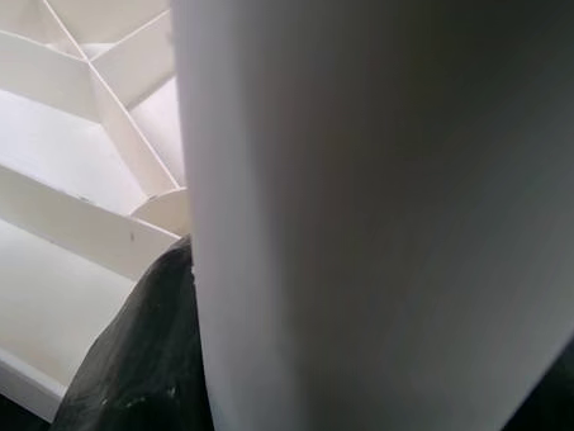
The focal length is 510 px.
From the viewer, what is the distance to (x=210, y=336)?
61mm

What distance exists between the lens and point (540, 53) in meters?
0.041

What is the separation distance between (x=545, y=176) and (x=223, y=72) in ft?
0.105

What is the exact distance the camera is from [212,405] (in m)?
0.065

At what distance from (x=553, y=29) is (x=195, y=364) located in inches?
1.98

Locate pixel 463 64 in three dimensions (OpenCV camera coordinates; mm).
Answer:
(15, -13, 42)

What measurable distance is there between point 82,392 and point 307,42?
4.5 centimetres

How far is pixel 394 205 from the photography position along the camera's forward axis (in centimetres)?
4.9

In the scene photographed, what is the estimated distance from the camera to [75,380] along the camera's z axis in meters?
0.061

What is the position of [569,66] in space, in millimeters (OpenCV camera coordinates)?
(23, -12, 42)

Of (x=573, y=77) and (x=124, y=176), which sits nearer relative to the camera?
(x=573, y=77)

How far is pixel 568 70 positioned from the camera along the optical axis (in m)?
0.042

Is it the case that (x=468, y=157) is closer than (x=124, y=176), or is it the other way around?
(x=468, y=157)

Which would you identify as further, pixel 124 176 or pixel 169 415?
pixel 124 176

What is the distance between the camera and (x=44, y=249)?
157 mm

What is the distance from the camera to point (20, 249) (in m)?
0.156

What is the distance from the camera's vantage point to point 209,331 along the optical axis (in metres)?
0.061

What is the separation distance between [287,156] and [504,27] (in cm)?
2.2

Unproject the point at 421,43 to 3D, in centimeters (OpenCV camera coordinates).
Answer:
(1.1, -1.4, 4.2)
